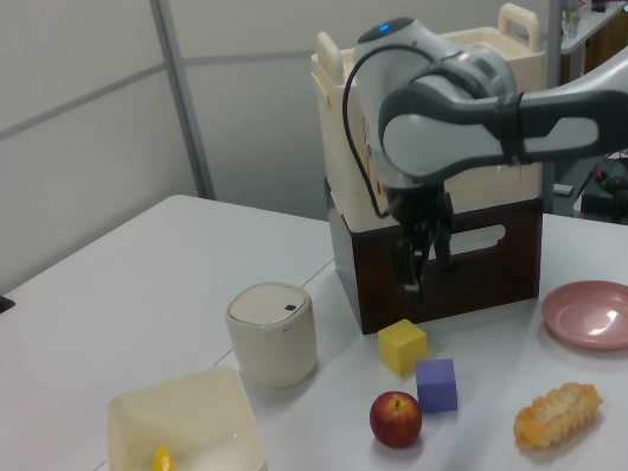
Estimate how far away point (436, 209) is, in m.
0.900
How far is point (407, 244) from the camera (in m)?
0.890
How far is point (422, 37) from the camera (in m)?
0.777
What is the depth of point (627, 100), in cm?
62.2
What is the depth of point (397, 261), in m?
0.907
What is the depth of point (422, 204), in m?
0.887
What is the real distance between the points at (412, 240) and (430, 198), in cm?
5.9
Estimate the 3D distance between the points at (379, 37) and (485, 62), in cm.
11.9
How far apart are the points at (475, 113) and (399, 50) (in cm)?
15.3
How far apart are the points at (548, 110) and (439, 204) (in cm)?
27.0
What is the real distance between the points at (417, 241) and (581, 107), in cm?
32.6
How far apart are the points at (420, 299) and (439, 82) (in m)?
0.320
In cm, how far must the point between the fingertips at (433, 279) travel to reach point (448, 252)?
4.7
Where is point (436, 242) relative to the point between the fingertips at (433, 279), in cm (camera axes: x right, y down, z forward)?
0.6, -5.2, 1.4
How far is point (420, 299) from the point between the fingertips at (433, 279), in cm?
5.7
